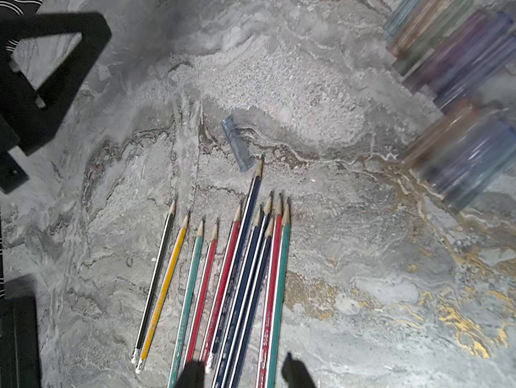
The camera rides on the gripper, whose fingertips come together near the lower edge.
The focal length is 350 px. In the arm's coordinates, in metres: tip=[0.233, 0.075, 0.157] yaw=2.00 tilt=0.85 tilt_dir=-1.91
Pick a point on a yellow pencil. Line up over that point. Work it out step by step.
Yellow pencil: at (183, 229)
Spot straight below the gripper: (411, 292)
Offset right in the picture ≈ -0.209 m
Offset up in the picture ≈ 0.028 m
Picture right, in the arm's axes = (cos(yaw), sin(yaw)) = (cos(2.00), sin(2.00)) = (-0.416, 0.909)
Picture up, in the arm's axes = (-sin(yaw), cos(yaw)) = (-0.909, -0.416)
Move = offset right · picture right + offset up · picture up = -0.209 · (-0.416, 0.909) + 0.028 · (-0.909, -0.416) = (0.061, -0.202) m
New position = tip + move = (0.233, 0.075) + (0.061, -0.202) = (0.294, -0.127) m
Length of the move = √(0.061² + (-0.202)²) = 0.211 m
Lined up to begin with (within 0.02 m)? 0.211 ≥ 0.02, so no
